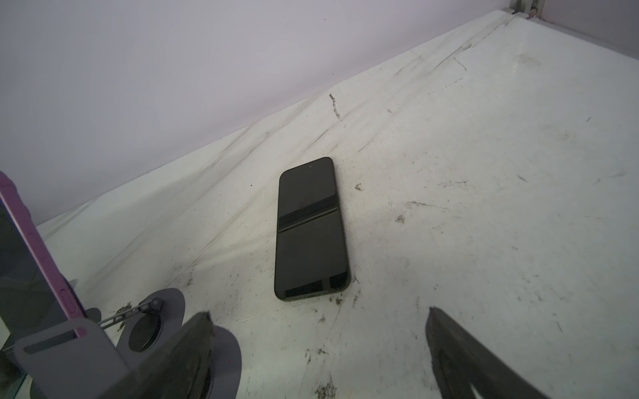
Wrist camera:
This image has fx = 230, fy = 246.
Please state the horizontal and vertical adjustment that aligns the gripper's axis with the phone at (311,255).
Left by 0.002m / down by 0.056m.
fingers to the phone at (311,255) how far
0.116m.
